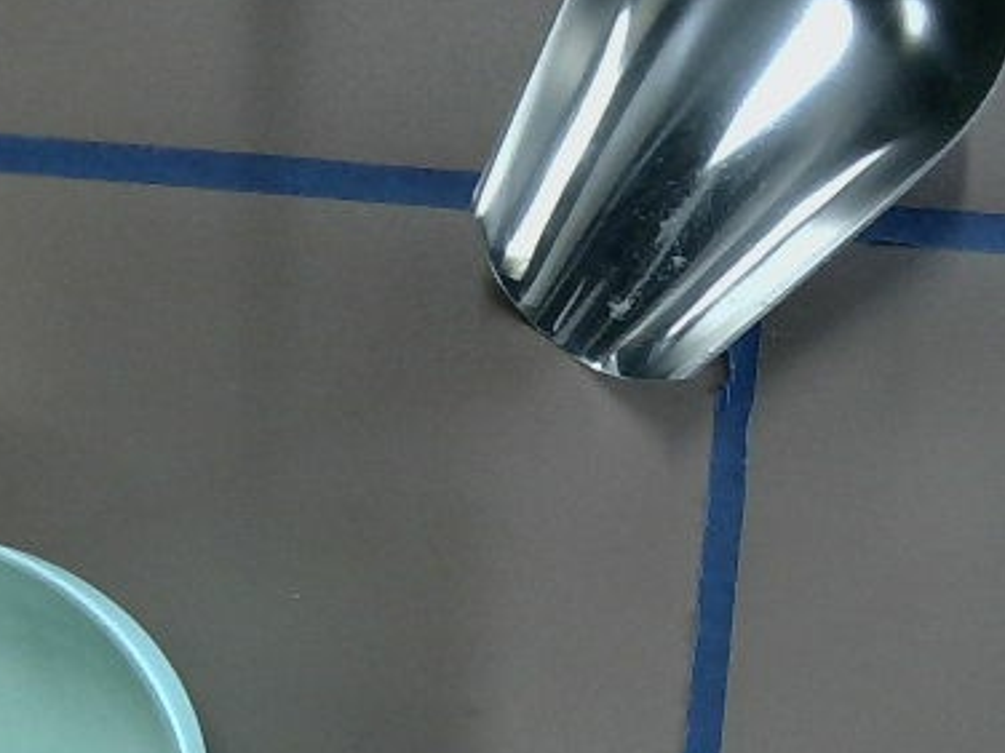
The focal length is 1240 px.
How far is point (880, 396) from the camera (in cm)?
33.0
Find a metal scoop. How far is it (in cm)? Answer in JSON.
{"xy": [755, 70], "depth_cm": 30.4}
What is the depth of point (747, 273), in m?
0.309
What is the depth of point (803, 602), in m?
0.335
